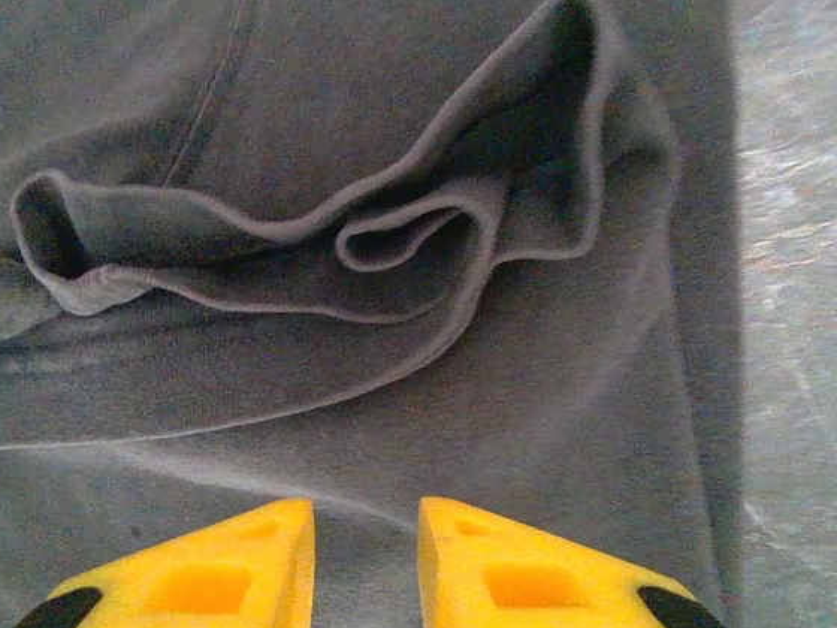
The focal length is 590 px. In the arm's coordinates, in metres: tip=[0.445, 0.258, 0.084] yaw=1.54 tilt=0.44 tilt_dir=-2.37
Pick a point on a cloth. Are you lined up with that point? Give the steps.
Cloth: at (207, 245)
Spot straight below the gripper: (422, 438)
Gap right in the image ≈ -0.039 m
Gap up in the image ≈ 0.043 m
Image right, in the arm's axes = (cos(yaw), sin(yaw)) = (cos(1.54), sin(1.54)) = (0.031, 1.000)
Image up, in the arm's axes = (-sin(yaw), cos(yaw)) = (-1.000, 0.031)
Move = gap right · image right + gap up · image up = -0.039 · (0.031, 1.000) + 0.043 · (-1.000, 0.031) = (-0.044, -0.038) m
New position = tip + move = (0.445, 0.258) + (-0.044, -0.038) = (0.401, 0.220) m
Length of the move = √((-0.044)² + (-0.038)²) = 0.058 m
Lined up (within 0.02 m)? 0.058 ≥ 0.02, so no
